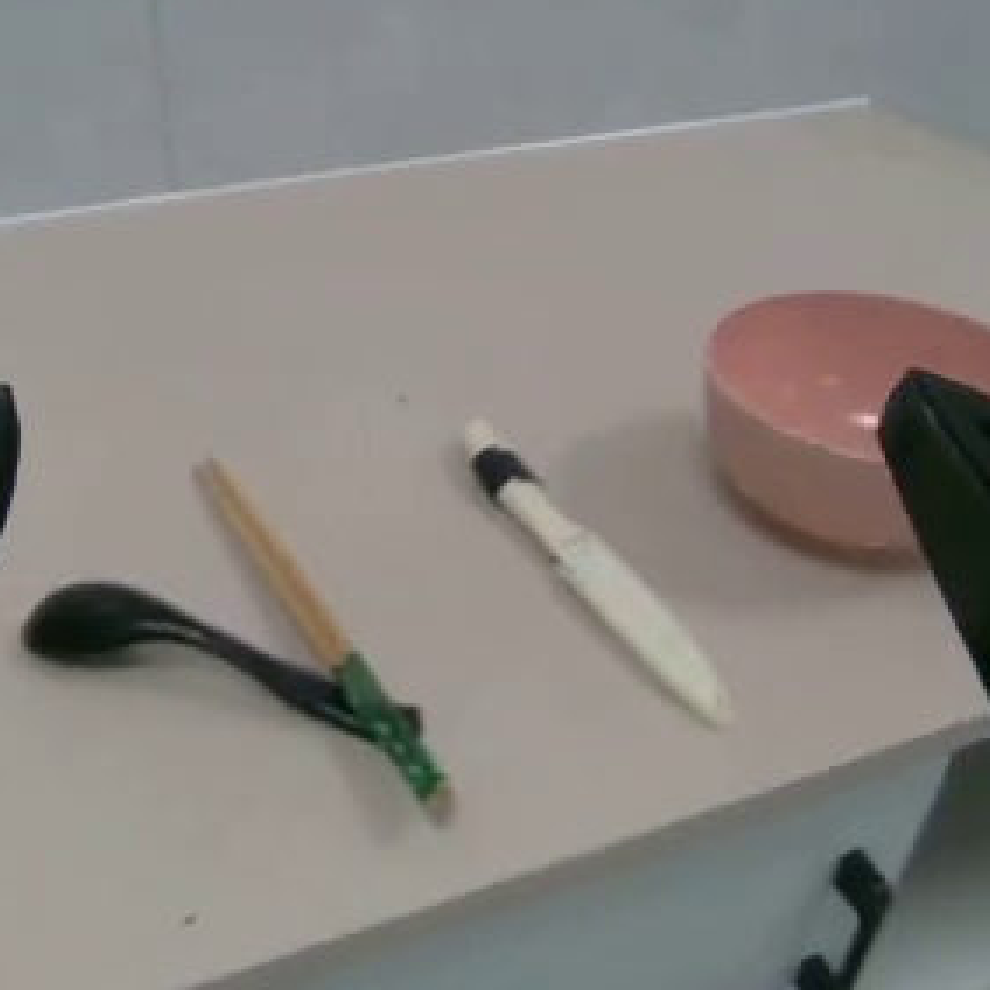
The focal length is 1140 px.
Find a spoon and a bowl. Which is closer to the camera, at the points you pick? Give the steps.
Spoon: pixel (96, 617), depth ≈ 43.6 cm
Bowl: pixel (813, 351), depth ≈ 55.3 cm
Comparison: 43.6 < 55.3
Answer: spoon
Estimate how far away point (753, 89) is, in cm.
96.0
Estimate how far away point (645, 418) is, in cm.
59.3
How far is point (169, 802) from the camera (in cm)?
39.0
